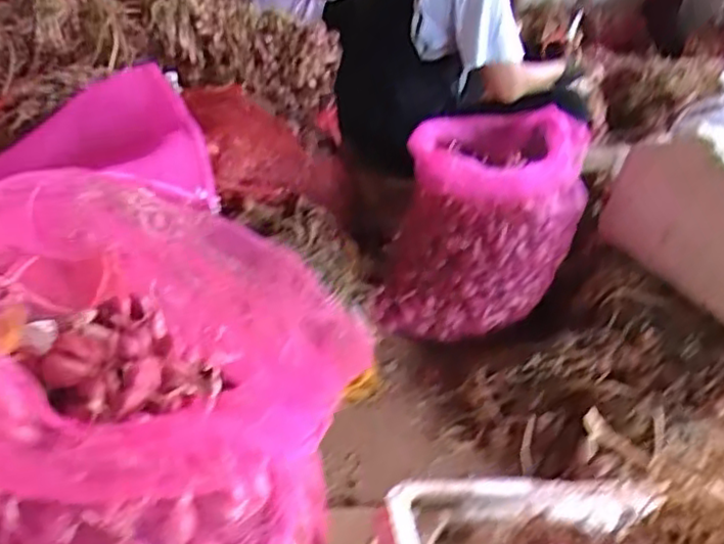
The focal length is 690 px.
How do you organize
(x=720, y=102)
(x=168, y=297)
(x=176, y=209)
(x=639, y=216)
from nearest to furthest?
(x=168, y=297) → (x=176, y=209) → (x=639, y=216) → (x=720, y=102)

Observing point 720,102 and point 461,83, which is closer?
point 461,83

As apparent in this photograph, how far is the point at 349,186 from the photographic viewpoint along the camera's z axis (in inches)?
64.76

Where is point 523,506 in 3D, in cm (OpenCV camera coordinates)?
(12.0, 17.5, 51.6)

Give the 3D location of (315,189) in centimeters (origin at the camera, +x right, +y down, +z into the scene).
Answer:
(-10.5, -18.6, 156.6)

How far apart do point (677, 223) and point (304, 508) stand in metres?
1.128

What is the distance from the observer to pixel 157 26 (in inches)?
74.17

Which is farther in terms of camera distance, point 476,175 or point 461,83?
point 461,83

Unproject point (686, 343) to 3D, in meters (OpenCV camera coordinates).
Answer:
(0.570, 0.125, 1.214)

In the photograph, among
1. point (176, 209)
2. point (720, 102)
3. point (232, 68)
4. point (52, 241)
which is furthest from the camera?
point (232, 68)

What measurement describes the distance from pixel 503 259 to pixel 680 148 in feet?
1.413

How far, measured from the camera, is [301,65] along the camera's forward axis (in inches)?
83.16

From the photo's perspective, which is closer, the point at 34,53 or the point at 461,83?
the point at 461,83

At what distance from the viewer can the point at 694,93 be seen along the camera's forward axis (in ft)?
5.772

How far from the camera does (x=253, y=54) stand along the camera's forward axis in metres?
2.054

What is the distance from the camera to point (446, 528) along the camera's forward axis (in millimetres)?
502

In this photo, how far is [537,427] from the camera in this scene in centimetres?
113.7

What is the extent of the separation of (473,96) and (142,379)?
1.257 m

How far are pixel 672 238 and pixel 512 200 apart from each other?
0.369 meters

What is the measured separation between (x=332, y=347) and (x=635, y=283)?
103.0 centimetres

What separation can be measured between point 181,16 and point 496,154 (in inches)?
41.15

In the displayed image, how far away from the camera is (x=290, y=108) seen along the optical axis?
1.711 m

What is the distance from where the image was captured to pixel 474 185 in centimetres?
126.1
